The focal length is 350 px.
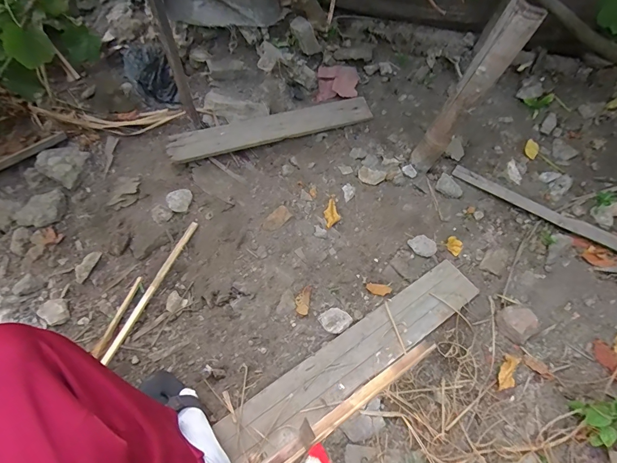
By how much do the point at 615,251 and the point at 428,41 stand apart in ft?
2.623

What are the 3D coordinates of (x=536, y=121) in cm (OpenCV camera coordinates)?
(69.5, -33.5, 106.5)

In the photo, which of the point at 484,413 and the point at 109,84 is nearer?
the point at 484,413

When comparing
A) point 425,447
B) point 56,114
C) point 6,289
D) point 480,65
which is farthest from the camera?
point 56,114

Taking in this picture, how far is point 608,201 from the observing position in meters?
0.879

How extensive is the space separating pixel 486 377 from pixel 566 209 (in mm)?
527

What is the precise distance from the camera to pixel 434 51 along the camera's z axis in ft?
3.654

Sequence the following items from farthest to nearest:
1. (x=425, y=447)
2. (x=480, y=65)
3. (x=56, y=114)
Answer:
(x=56, y=114), (x=480, y=65), (x=425, y=447)

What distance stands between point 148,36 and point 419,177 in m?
0.954

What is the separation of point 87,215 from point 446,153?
976mm

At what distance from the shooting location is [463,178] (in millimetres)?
970

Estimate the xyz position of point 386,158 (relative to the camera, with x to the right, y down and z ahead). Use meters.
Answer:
(0.220, -0.206, 0.990)

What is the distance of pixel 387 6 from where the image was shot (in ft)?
3.624

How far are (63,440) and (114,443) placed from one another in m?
0.053

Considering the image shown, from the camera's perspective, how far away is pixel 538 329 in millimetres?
800

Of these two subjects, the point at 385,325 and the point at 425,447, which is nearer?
the point at 425,447

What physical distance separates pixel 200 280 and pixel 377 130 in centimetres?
66.7

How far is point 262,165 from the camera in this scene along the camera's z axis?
99.0 centimetres

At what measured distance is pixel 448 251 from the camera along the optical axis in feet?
2.923

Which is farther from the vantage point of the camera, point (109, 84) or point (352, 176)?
point (109, 84)

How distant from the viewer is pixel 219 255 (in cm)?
87.2

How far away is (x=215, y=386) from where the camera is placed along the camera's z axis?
0.727 m

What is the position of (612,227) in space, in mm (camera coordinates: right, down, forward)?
(794, -10, 913)
